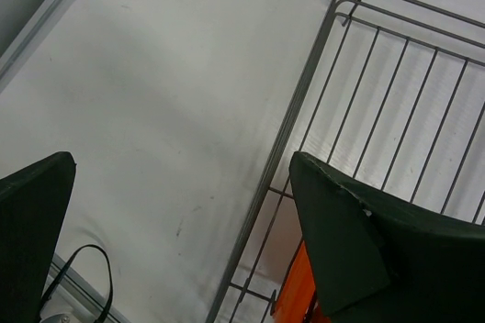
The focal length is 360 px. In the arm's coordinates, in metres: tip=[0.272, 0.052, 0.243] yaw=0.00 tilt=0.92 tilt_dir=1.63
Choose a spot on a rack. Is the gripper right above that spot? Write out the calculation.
Rack: at (388, 104)
Where the gripper would land: (207, 142)
Error right in the picture ≈ 0.190 m
Error up in the picture ≈ 0.039 m
Picture right, in the arm's axes = (cos(yaw), sin(yaw)) = (cos(0.00), sin(0.00)) = (1.000, 0.000)
Picture up, in the arm's axes = (-sin(yaw), cos(yaw)) = (0.000, 1.000)
Move = error right × picture right + error up × picture up = 0.190 × (1.000, 0.000) + 0.039 × (0.000, 1.000) = (0.190, 0.039) m
Target = tip + move = (0.272, 0.052) + (0.190, 0.039) = (0.462, 0.091) m
Distance to move = √(0.190² + 0.039²) = 0.194 m
Lined up (within 0.02 m)? 0.194 ≥ 0.02, so no
